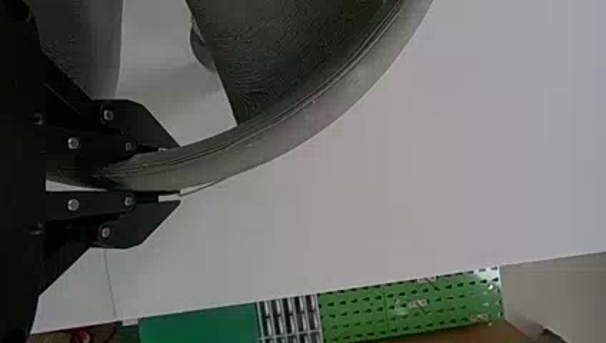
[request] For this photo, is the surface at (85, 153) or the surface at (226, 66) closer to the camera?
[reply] The surface at (85, 153)
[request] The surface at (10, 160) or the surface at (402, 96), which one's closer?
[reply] The surface at (10, 160)
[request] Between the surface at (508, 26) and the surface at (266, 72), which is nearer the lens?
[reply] The surface at (266, 72)
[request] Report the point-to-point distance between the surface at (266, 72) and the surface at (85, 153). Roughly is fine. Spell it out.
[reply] Seven centimetres
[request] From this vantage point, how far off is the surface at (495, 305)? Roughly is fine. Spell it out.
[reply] One hundred twenty-nine centimetres
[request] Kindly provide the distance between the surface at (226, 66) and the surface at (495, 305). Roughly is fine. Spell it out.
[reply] One hundred fifty-six centimetres
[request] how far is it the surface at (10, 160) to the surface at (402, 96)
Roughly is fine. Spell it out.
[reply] Thirty-seven centimetres
